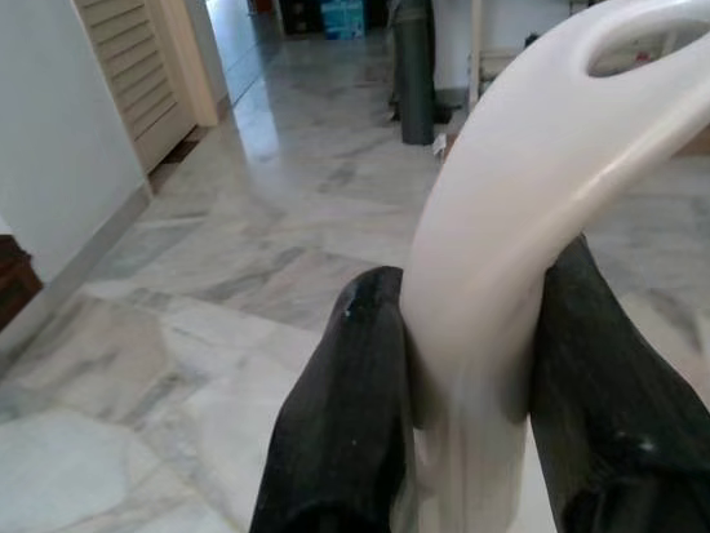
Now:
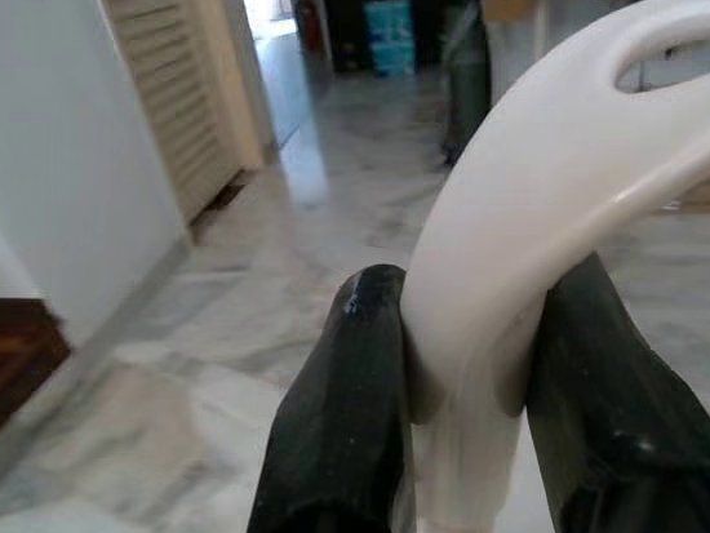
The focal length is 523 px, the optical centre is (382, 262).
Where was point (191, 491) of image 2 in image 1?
[166, 397]
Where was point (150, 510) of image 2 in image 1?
[129, 414]
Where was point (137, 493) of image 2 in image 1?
[116, 402]
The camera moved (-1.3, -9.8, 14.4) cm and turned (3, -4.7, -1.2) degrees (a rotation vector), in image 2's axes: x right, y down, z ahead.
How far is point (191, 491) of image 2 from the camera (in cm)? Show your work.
Match in image 1: (166, 397)
Lens distortion: small
With the camera's turn undone = (166, 397) rotated by (-3, 4.7, 1.2) degrees = (209, 418)
Disparity in y = 418 − 491 = -73 px
Pixels from centre = 418 − 262 = 156 px
Depth = (focal length × move down − pixels from centre × move ahead) / disparity = (523 × (-9.8) − 156 × 14.4) / (-73) = (-5125.4 − 2246.4) / (-73) = -7371.8 / (-73) = 101.0 cm
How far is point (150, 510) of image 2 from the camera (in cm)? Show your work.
Match in image 1: (129, 414)
Lens distortion: small
With the camera's turn undone = (129, 414) rotated by (-3, 4.7, 1.2) degrees = (173, 433)
Disparity in y = 433 − 510 = -77 px
Pixels from centre = 433 − 262 = 171 px
Depth = (focal length × move down − pixels from centre × move ahead) / disparity = (523 × (-9.8) − 171 × 14.4) / (-77) = (-5125.4 − 2462.4) / (-77) = -7587.8 / (-77) = 98.5 cm
